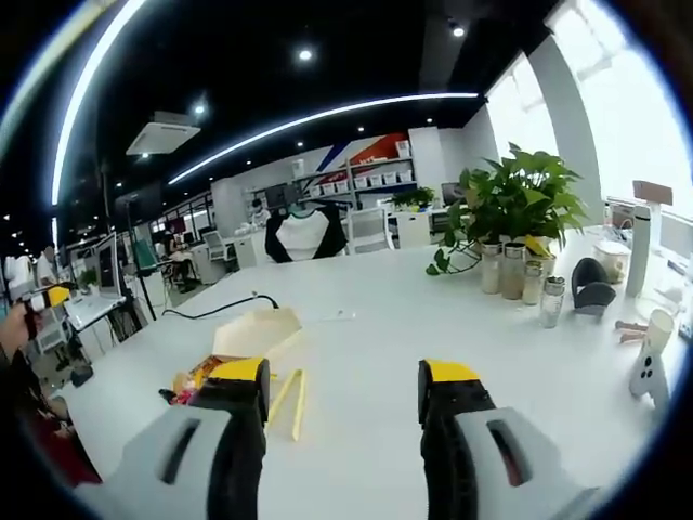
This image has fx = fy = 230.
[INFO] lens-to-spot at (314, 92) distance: 2.83 m.
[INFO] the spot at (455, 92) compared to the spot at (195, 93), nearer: The spot at (195, 93).
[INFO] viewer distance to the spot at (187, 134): 2.33 m.
